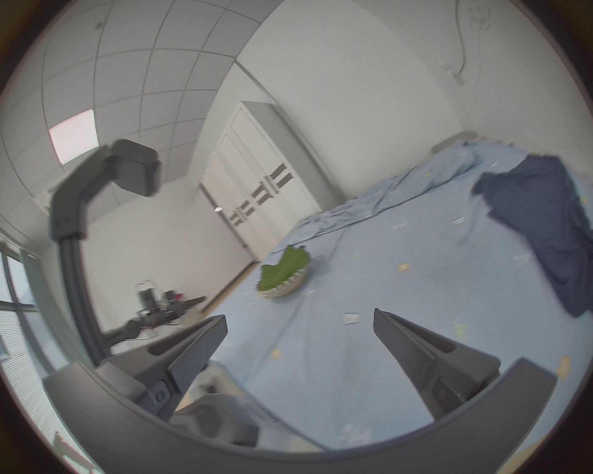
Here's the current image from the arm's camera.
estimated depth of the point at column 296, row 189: 1652 millimetres.
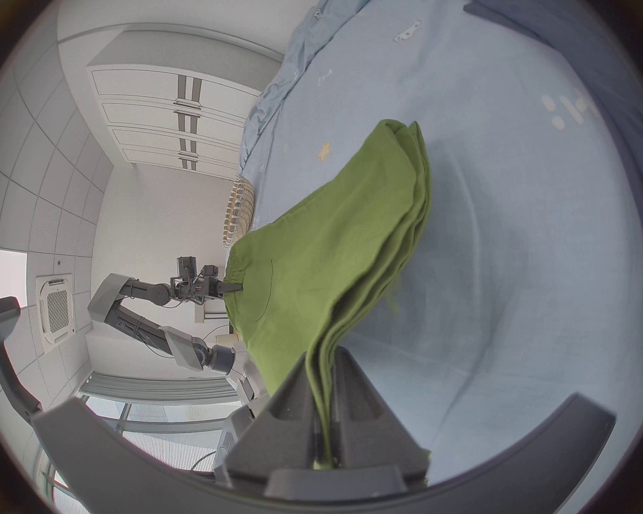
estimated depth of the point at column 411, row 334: 130 millimetres.
